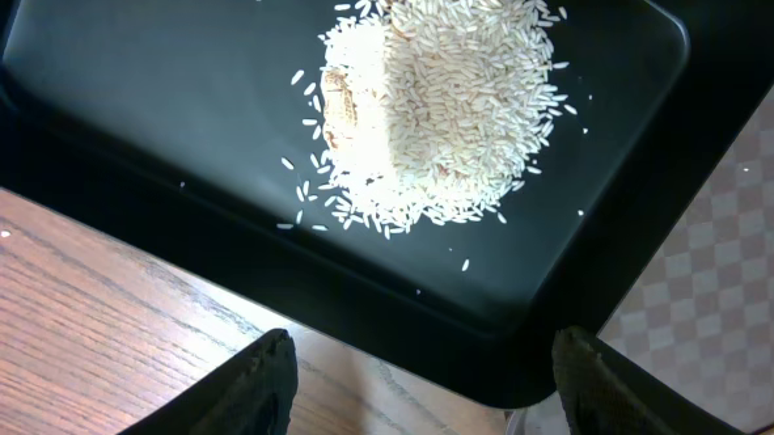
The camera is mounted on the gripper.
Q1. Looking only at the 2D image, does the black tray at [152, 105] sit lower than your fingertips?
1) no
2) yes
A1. 1) no

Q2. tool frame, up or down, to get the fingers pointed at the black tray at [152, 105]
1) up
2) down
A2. 1) up

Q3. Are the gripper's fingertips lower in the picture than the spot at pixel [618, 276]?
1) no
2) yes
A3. 2) yes

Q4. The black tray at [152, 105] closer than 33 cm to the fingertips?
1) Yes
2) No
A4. 1) Yes

